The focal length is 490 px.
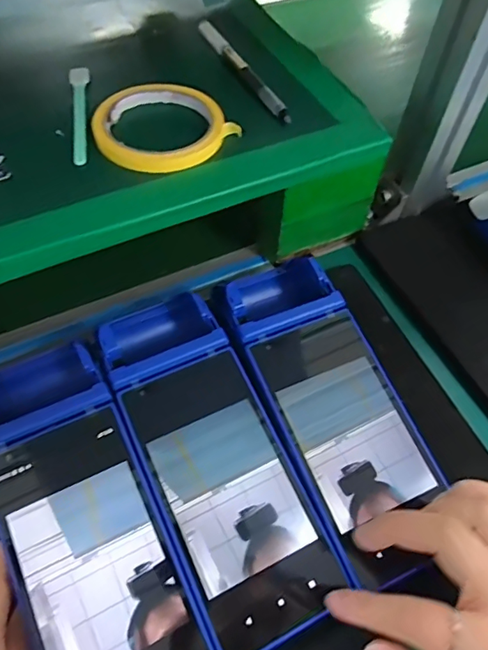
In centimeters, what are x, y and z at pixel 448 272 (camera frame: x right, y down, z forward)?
(17.4, -4.5, 41.7)

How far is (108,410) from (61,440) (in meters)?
0.031

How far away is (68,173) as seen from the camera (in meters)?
0.336

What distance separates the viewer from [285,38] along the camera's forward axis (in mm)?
433

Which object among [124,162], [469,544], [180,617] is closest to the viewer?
[469,544]

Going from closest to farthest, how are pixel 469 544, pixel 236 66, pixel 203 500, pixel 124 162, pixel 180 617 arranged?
pixel 469 544
pixel 180 617
pixel 203 500
pixel 124 162
pixel 236 66

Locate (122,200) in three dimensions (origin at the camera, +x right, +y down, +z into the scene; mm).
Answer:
(-84, -87, 342)

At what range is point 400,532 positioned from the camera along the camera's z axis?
23.3 cm

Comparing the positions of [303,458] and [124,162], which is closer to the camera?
[303,458]

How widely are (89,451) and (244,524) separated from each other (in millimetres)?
99

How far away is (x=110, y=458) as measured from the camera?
0.932 ft

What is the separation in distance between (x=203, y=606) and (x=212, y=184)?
0.886 ft

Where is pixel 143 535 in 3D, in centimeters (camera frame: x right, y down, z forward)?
(-5.5, 11.6, 27.0)

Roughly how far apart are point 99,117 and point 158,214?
78mm

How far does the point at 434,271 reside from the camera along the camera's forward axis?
419 millimetres

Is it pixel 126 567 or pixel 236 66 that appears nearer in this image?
pixel 126 567

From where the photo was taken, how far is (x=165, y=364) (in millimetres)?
313

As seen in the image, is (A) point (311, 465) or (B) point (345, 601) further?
(A) point (311, 465)

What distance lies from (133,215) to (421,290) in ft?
0.782

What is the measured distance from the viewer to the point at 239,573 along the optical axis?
26.7 cm

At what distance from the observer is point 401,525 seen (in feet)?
0.770

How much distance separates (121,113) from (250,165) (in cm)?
10.3

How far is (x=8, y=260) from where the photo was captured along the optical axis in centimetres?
30.7
